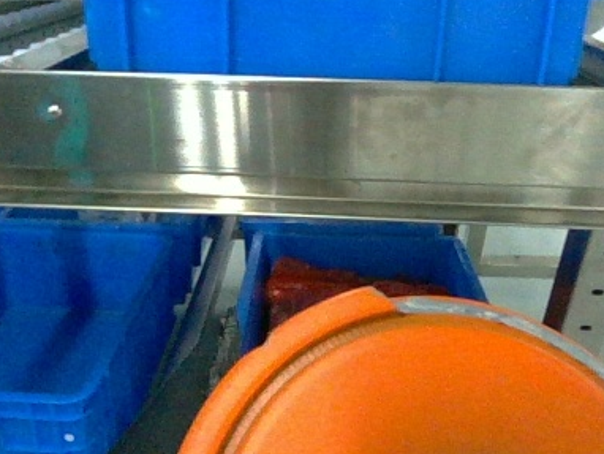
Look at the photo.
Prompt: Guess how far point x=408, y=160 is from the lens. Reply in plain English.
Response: Somewhere near 42.0 centimeters.

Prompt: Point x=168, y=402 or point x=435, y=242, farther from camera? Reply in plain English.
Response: Point x=435, y=242 is the more distant one.

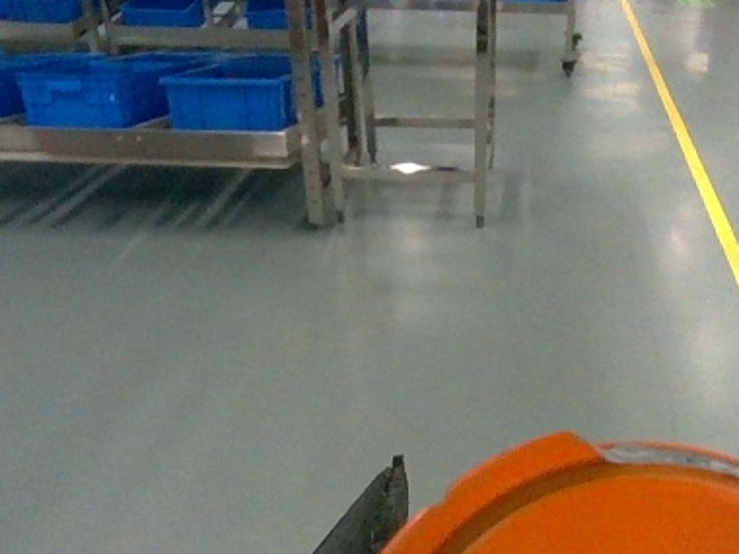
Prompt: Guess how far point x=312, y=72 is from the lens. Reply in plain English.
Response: Somewhere near 242.0 centimeters.

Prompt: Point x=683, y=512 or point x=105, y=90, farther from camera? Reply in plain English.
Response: Point x=105, y=90 is the more distant one.

